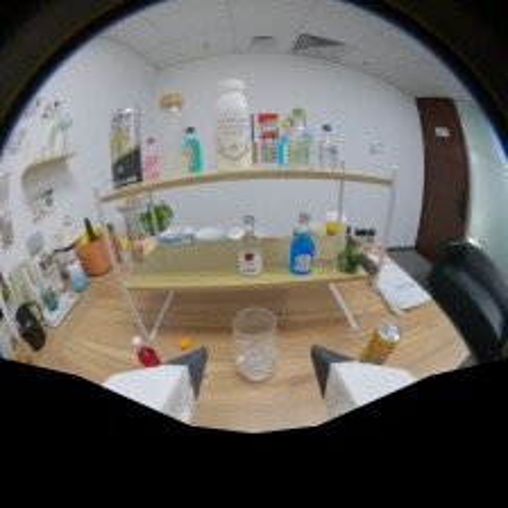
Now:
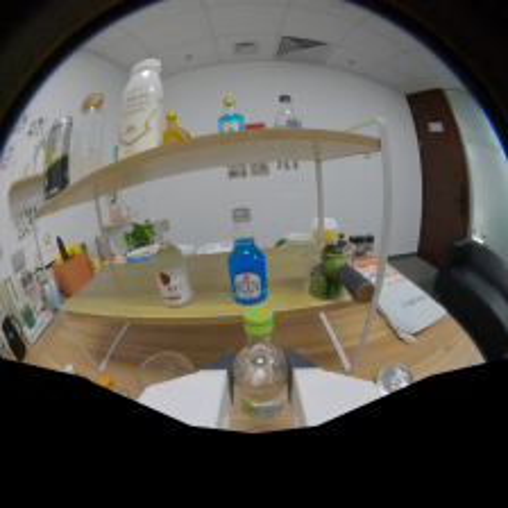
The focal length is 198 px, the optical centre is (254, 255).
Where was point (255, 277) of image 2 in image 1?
[309, 257]
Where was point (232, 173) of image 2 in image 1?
hidden
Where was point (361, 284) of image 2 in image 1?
[371, 264]
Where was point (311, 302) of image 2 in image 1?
[339, 275]
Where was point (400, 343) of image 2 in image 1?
[392, 315]
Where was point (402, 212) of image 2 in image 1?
[402, 207]
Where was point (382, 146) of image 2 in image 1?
[392, 183]
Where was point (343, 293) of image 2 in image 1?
[360, 270]
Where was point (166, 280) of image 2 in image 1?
[250, 257]
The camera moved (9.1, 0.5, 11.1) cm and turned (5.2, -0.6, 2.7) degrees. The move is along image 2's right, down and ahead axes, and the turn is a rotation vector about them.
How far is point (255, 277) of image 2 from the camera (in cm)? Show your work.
Same point in image 1: (309, 257)
Lens distortion: small
Without the rotation = (309, 257) rotated by (-5.2, 0.6, -2.7) degrees = (312, 272)
Parallax in x = 312 - 255 = 57 px
Pixels from centre = 312 - 254 = 58 px
Depth = (focal length * move right - pixels from centre * move ahead) / parallax = (198 * 9.1 - 58 * 11.1) / 57 = (1801.8 - 643.8) / 57 = 1158 / 57 = 20.3 cm
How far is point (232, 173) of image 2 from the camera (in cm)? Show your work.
Same point in image 1: hidden, so can't triangulate
Depth by eye ~ 181.1 cm
